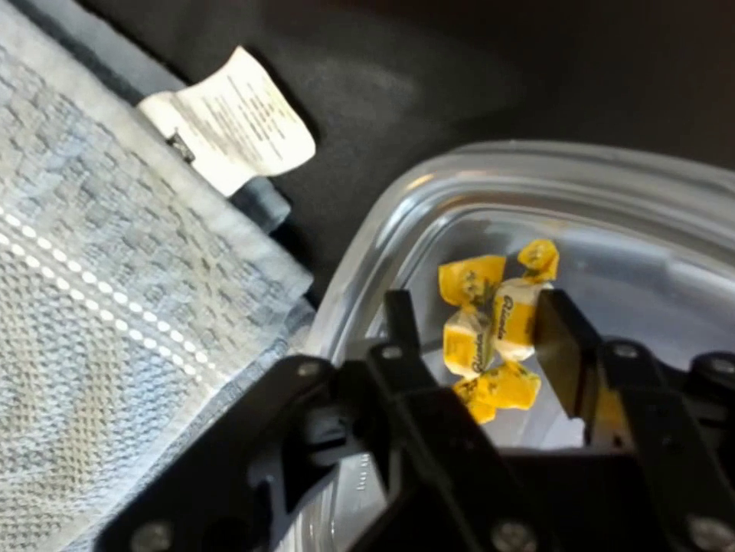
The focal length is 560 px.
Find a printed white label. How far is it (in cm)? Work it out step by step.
Position in the image: (238, 123)
Edge pixels: (191, 155), (279, 90)
Apparent size = √((279 − 191)² + (155 − 90)²) = 109 px
Real size ≈ 3.1 cm
Distance from the camera = focal length × real size / apparent size = 560 × 3.1 / 109 = 15.9 cm
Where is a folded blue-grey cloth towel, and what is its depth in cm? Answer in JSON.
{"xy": [39, 307], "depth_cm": 18.6}
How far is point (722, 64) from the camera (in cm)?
15.9
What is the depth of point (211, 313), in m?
0.183
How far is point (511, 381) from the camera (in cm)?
16.2
